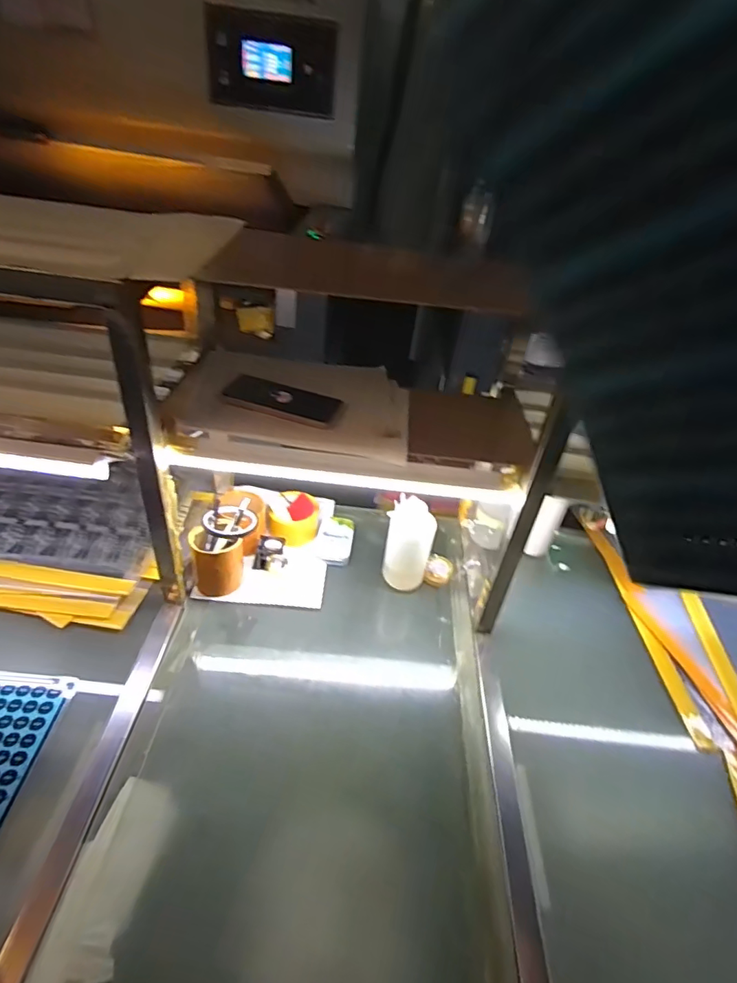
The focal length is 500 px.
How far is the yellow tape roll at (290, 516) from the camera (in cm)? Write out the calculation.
Opposite edges: (293, 492), (293, 547)
Actual size ≈ 10.5 cm
Apparent size = 547 - 492 = 55 px
Distance from the camera = focal length × actual size / apparent size = 500 × 10.5 / 55 = 95.5 cm
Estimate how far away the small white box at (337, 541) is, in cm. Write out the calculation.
Opposite edges: (334, 516), (334, 565)
Actual size ≈ 9.3 cm
Apparent size = 565 - 516 = 49 px
Distance from the camera = focal length × actual size / apparent size = 500 × 9.3 / 49 = 94.9 cm
